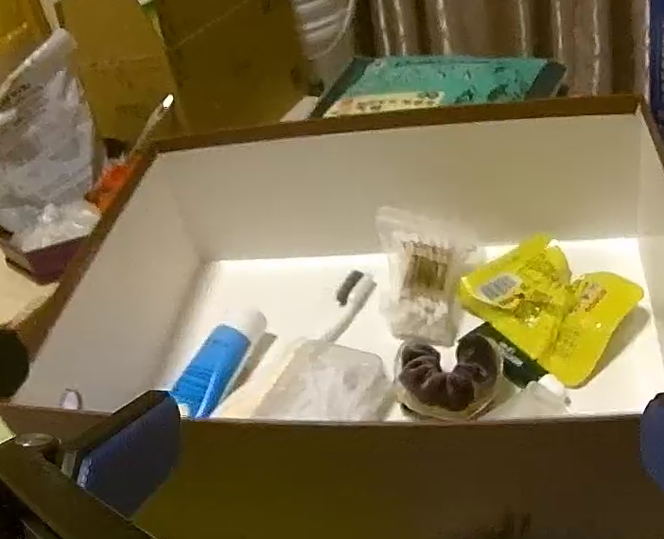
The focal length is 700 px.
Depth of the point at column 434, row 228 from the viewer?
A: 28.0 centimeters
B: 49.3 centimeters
B: 49.3 centimeters
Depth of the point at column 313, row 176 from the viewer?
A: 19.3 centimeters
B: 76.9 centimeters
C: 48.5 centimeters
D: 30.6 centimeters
C: 48.5 centimeters
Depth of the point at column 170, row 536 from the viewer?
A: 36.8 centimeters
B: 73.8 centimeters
A: 36.8 centimeters
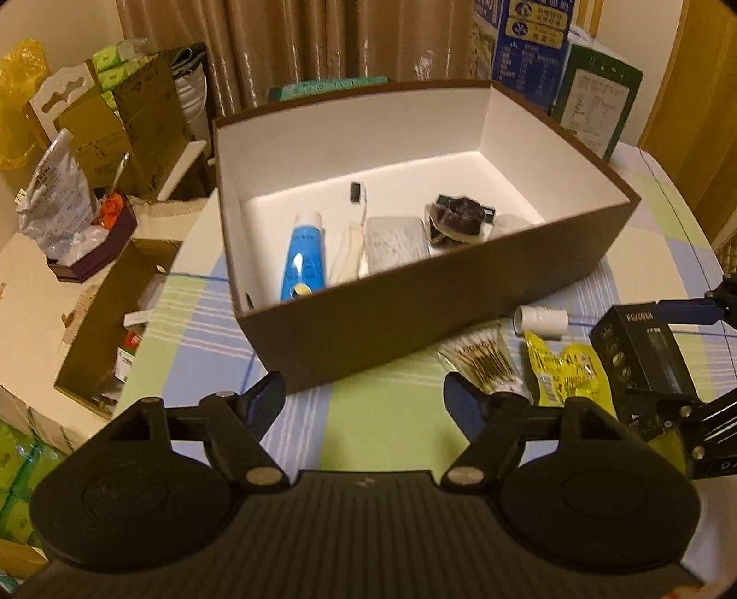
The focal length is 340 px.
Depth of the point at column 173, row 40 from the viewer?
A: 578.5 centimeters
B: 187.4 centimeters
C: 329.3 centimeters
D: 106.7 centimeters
D: 106.7 centimeters
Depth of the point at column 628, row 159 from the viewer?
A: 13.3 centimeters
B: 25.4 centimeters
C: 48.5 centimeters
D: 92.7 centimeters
C: 48.5 centimeters
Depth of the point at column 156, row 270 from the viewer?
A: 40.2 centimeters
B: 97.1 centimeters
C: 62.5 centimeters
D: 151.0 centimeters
C: 62.5 centimeters
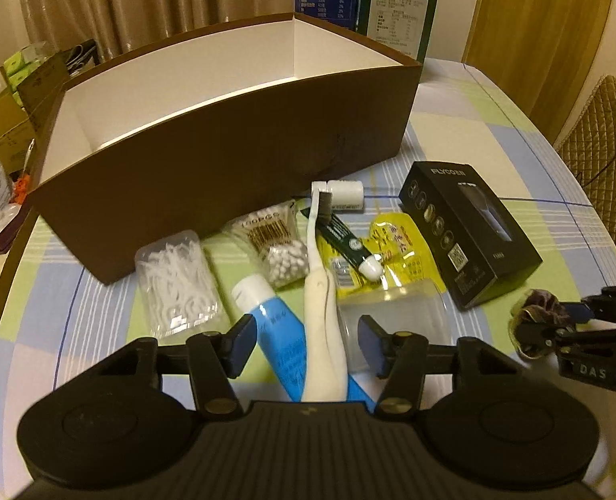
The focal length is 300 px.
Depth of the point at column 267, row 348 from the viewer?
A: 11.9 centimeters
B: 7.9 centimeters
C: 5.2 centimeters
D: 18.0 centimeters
D: 18.0 centimeters
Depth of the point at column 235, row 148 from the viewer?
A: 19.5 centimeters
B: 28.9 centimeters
A: 19.5 centimeters
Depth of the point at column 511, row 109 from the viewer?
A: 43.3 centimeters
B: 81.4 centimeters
A: 43.3 centimeters
